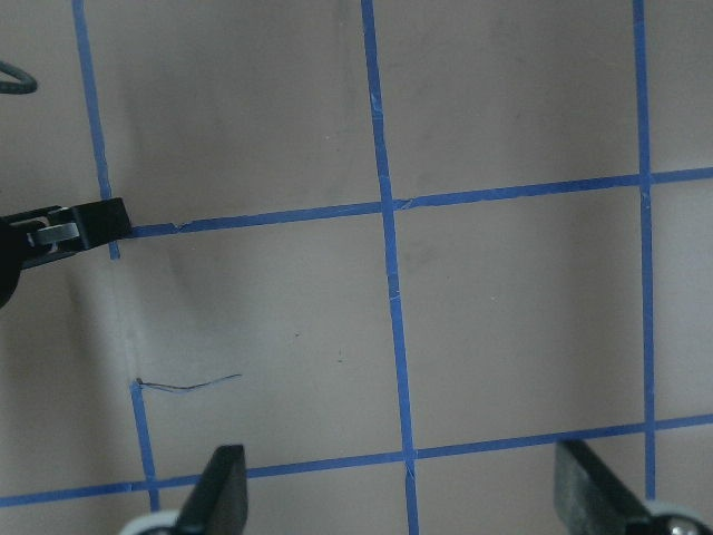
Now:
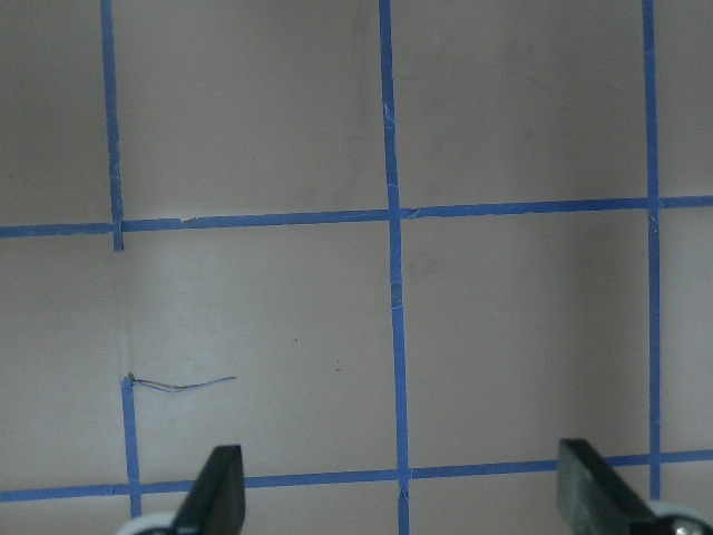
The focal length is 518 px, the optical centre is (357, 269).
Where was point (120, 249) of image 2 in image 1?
[117, 256]
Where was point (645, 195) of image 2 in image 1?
[637, 172]
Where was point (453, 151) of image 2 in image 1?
[443, 138]
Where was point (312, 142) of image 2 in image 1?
[300, 138]
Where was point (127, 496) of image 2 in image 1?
[146, 492]
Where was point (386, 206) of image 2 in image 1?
[378, 198]
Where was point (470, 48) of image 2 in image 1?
[456, 31]
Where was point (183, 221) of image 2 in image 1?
[177, 225]
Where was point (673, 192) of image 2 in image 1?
[664, 166]
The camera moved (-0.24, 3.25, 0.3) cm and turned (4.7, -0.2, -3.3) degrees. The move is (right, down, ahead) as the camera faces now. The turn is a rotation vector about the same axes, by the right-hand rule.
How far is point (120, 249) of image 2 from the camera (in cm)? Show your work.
Match in image 1: (117, 256)
Lens distortion: small
Corrected for the turn = (117, 256) rotated by (-4.7, 0.2, 3.3) degrees = (119, 285)
Parallax in y = 285 - 249 = 36 px
Pixels from centre = 285 - 269 = 16 px
Depth = (focal length × move down - pixels from centre × move ahead) / parallax = (518 × 3.25 - 16 × 0.3) / 36 = (1683.5 - 4.8) / 36 = 1678.7 / 36 = 46.6 cm
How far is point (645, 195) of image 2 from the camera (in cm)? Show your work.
Match in image 1: (637, 172)
Lens distortion: small
Corrected for the turn = (637, 172) rotated by (-4.7, 0.2, 3.3) degrees = (640, 231)
Parallax in y = 231 - 195 = 36 px
Pixels from centre = 231 - 269 = -38 px
Depth = (focal length × move down - pixels from centre × move ahead) / parallax = (518 × 3.25 - (-38) × 0.3) / 36 = (1683.5 - (-11.4)) / 36 = 1694.9 / 36 = 47.1 cm
